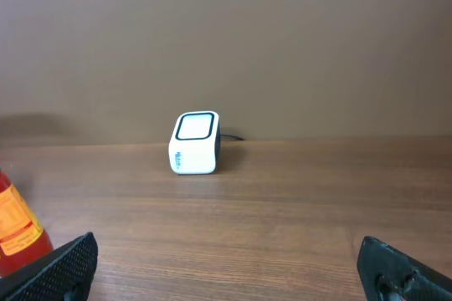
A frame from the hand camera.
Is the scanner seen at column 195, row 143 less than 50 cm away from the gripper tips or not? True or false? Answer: true
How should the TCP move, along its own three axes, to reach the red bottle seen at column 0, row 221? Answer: left by 24.8 cm, down by 12.2 cm, forward by 15.9 cm
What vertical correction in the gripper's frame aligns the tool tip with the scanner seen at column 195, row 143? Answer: down by 12.9 cm
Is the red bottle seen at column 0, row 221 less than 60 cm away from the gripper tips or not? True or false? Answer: true
